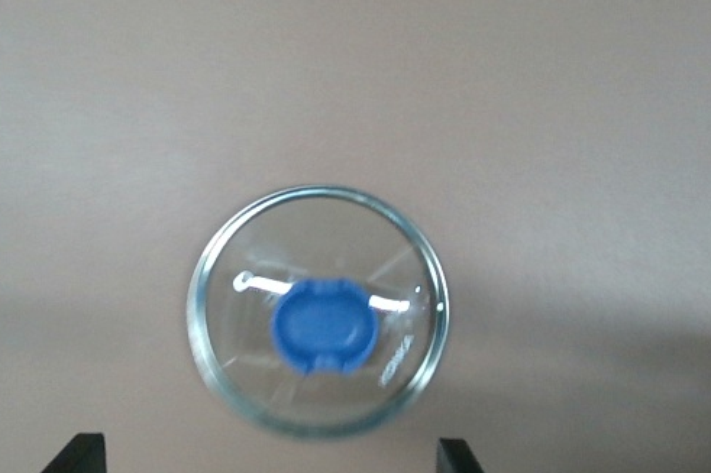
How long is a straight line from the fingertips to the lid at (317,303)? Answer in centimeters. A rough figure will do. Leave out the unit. 17
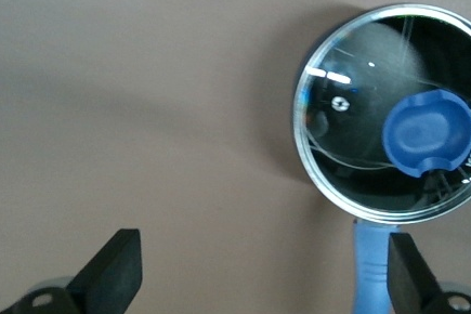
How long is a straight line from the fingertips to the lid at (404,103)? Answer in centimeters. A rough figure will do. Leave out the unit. 14
